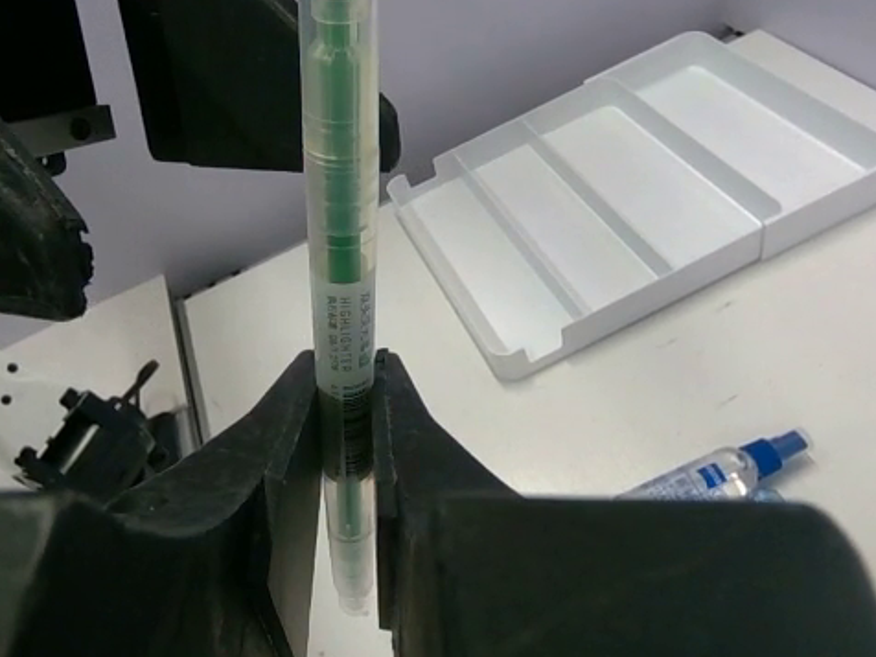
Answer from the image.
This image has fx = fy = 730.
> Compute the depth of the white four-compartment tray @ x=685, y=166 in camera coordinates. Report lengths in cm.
Approx. 67.4 centimetres.
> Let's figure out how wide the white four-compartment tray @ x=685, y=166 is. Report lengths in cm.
Approx. 37.8 centimetres.
